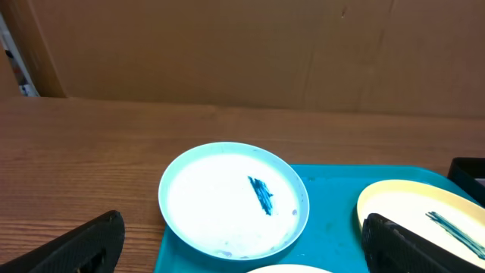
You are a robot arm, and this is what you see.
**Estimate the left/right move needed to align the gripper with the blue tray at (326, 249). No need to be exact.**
9 cm to the right

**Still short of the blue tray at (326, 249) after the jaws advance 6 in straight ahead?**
no

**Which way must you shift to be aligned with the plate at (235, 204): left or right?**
left

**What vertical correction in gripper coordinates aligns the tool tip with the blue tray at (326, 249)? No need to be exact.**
16 cm down

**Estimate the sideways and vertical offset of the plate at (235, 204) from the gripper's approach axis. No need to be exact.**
1 cm to the left, 14 cm down

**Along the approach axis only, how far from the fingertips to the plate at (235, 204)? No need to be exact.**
17 cm

